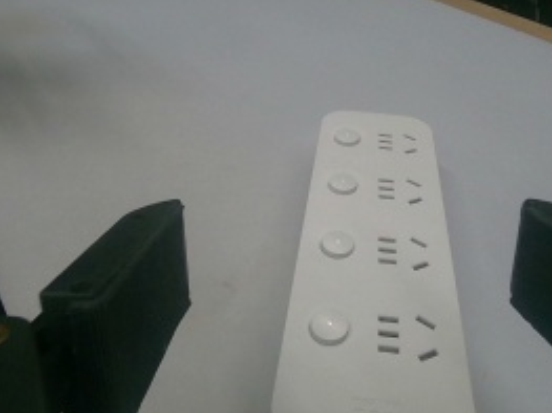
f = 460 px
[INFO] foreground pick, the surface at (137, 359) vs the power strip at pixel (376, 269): surface at (137, 359)
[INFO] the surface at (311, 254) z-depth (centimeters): 19.8
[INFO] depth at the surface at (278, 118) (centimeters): 33.3
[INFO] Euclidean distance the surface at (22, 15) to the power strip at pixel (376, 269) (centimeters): 46.2
